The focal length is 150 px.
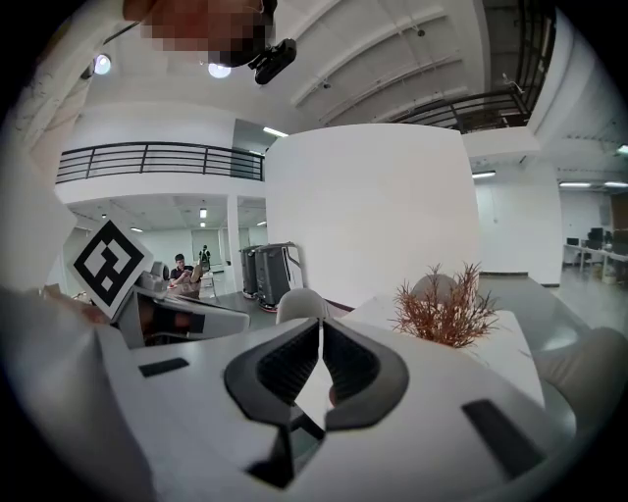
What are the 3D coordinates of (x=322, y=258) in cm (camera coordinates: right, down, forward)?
(7.8, 17.4, 233.4)

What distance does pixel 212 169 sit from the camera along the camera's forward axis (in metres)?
3.17

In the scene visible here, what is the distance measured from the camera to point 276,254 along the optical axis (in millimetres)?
2243

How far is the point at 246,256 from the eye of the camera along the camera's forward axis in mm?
2816

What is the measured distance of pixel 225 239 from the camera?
7.65 m

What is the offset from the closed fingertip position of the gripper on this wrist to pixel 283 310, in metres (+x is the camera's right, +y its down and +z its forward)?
(-0.177, 0.285, 0.644)

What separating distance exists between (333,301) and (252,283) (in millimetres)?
1632

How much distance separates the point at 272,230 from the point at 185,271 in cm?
208.1

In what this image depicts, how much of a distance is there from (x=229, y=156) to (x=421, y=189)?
14.746 ft

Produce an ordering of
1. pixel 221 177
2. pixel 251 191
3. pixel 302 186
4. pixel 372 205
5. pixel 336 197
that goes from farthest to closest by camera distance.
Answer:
1. pixel 251 191
2. pixel 221 177
3. pixel 302 186
4. pixel 336 197
5. pixel 372 205

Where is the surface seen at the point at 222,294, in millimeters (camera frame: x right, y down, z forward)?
(-2415, 1202, 3301)

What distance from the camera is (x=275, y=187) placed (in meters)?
3.37

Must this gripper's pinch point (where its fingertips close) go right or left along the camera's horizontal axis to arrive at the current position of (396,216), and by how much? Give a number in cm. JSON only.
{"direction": "right", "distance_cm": 84.2}

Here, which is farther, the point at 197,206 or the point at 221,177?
the point at 197,206

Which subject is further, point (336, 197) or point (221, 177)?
point (221, 177)

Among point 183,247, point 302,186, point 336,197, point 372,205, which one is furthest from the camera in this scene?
point 183,247

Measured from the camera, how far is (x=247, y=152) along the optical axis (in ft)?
12.21

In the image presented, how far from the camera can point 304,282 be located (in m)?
2.73

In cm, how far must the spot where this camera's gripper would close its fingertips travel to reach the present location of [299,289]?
80.1

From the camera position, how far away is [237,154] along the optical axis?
3.63 m

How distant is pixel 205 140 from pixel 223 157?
77.6cm

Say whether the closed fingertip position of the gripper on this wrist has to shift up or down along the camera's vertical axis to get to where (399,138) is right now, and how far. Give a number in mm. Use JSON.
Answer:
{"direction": "up", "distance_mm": 1229}

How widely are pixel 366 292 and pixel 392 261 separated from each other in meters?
0.53

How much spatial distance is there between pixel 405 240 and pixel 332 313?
106.4 centimetres

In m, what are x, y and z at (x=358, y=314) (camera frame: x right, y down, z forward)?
(0.185, 0.302, 0.622)

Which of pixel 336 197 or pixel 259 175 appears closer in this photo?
pixel 336 197

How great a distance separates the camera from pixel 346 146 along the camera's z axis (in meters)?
1.80
